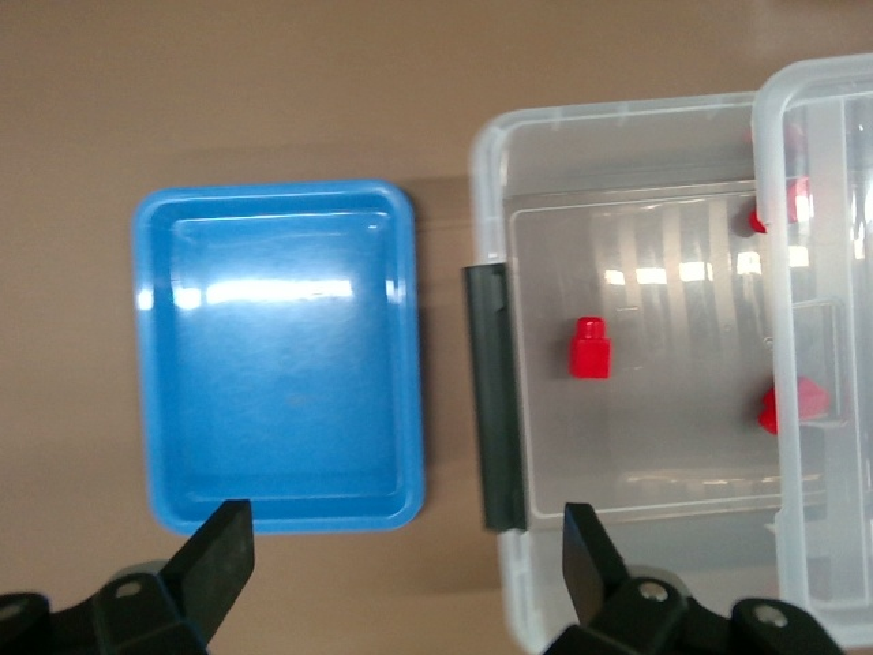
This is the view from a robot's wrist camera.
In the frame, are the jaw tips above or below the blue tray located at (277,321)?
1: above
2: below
2
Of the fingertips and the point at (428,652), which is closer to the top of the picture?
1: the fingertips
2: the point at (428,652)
1
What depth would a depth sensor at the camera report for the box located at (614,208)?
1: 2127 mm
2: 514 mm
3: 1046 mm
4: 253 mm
2
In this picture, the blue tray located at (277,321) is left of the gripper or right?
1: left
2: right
1
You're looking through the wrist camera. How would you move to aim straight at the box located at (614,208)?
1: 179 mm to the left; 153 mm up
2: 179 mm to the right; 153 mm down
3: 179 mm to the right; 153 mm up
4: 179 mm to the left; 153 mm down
3
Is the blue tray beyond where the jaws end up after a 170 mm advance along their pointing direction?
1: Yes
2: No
1
